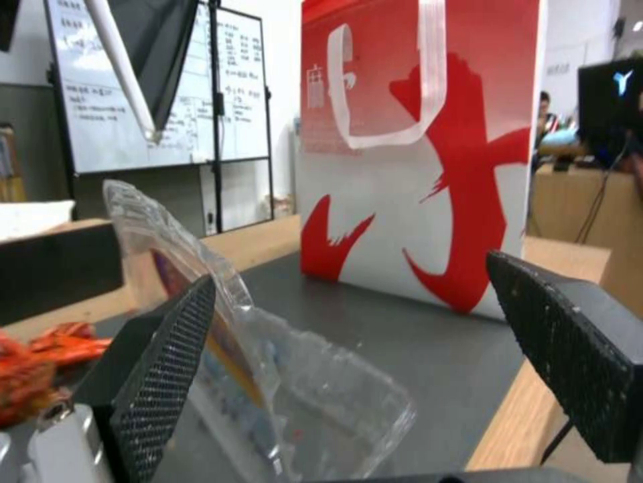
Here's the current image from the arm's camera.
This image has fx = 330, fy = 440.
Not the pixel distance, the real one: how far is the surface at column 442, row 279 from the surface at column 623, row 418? 32.6 centimeters
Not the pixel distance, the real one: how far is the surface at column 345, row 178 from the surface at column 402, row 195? 7.9 centimeters
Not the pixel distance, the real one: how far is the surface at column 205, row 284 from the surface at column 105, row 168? 234.9 centimeters
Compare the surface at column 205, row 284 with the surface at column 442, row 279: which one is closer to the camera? The surface at column 205, row 284
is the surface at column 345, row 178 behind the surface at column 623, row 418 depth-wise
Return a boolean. True
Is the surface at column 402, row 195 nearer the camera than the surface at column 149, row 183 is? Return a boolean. True
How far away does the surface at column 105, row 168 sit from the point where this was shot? 202.7 centimeters
